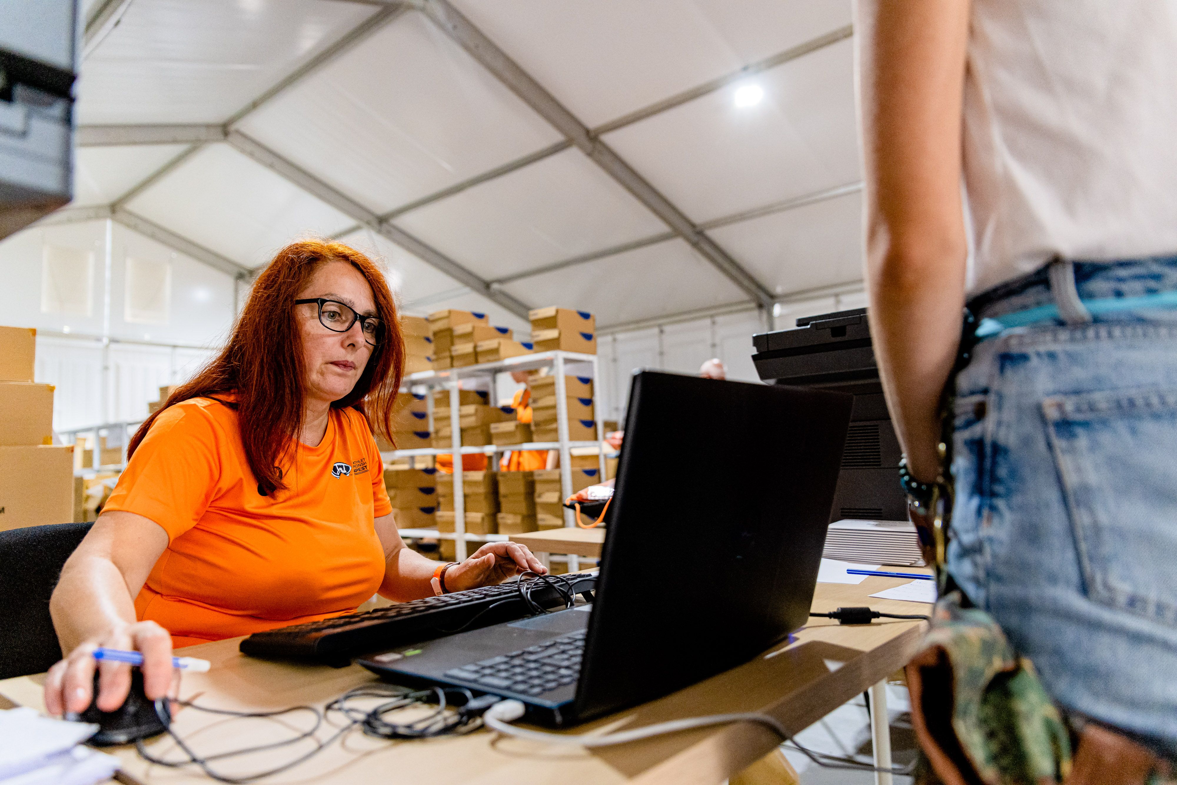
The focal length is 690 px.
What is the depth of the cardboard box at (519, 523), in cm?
469.1
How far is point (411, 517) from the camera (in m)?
5.320
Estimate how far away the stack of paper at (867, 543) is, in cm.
135.2
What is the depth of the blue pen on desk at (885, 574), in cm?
116.7
